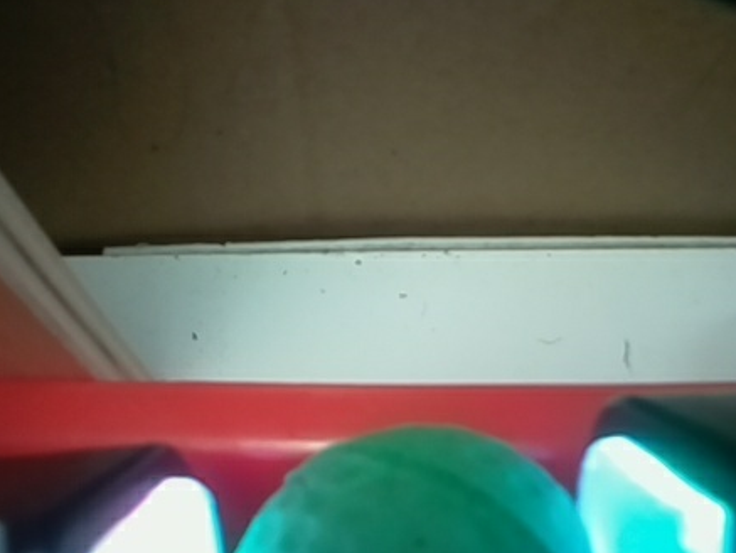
i need the depth for the surface at x=573, y=457
Answer in a sentence.
The camera sees the surface at x=573, y=457 at a depth of 0.066 meters.
i need the depth for the surface at x=383, y=139
Answer in a sentence.
The camera sees the surface at x=383, y=139 at a depth of 0.099 meters.
i need the depth for the surface at x=334, y=122
Answer in a sentence.
The camera sees the surface at x=334, y=122 at a depth of 0.096 meters.
i need the depth for the surface at x=32, y=117
Answer in a sentence.
The camera sees the surface at x=32, y=117 at a depth of 0.096 meters.
i need the depth for the surface at x=288, y=216
Answer in a sentence.
The camera sees the surface at x=288, y=216 at a depth of 0.113 meters.
